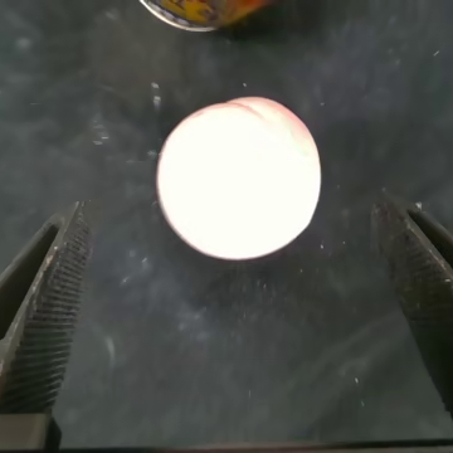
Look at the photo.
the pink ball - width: 6.6 cm
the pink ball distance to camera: 16.1 cm
